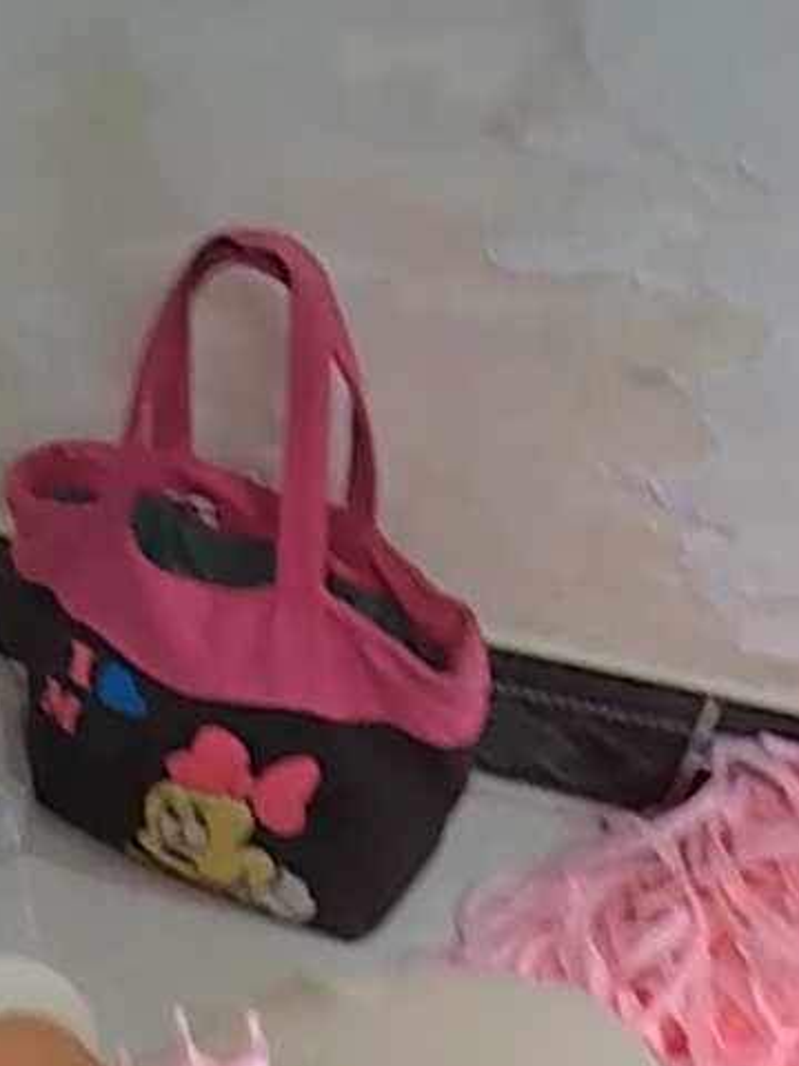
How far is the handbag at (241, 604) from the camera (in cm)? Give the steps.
Endpoints: (254, 227), (259, 914)
Real size: about 33.7 cm
Size in the image = sqrt((259 - 254)^2 + (914 - 227)^2) = 687 px
Focal length: about 1410 px
Distance = focal length * real size / size in the image = 1410 * 33.7 / 687 = 69.2 cm
